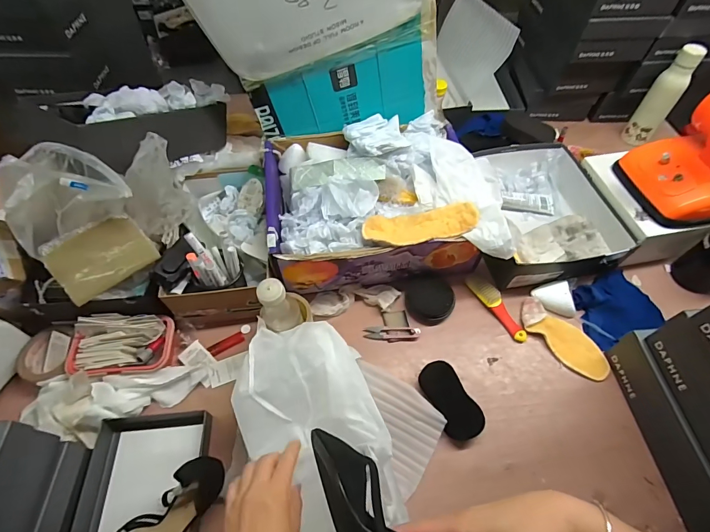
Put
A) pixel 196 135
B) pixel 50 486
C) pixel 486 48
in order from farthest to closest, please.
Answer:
pixel 486 48 > pixel 196 135 > pixel 50 486

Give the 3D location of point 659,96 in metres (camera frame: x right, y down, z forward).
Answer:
(0.722, -0.402, 0.892)

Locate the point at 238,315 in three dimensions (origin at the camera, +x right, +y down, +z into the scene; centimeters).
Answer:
(-21.7, 9.1, 69.7)

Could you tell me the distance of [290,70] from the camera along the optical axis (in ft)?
2.21

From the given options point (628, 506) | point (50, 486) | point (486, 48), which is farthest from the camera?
point (486, 48)

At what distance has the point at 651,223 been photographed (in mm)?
704

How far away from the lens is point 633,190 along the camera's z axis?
0.73m

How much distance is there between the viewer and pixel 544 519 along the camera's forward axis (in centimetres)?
30.6

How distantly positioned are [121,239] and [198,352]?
0.24 meters

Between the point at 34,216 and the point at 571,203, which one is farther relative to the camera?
the point at 571,203

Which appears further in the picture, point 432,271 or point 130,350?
point 432,271

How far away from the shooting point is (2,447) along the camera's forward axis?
0.43 metres

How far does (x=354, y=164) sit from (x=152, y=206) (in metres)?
0.37

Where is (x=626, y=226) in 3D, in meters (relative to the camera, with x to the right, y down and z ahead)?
(0.519, -0.076, 0.720)

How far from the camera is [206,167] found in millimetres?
782

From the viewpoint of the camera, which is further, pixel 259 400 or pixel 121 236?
pixel 121 236

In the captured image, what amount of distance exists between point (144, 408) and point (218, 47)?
0.60 metres

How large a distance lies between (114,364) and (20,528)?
9.09 inches

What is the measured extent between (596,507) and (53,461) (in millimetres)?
633

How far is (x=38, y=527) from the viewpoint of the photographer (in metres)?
0.47

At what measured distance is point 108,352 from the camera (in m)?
0.63

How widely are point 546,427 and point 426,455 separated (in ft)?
0.69

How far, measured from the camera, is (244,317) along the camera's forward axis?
2.294ft
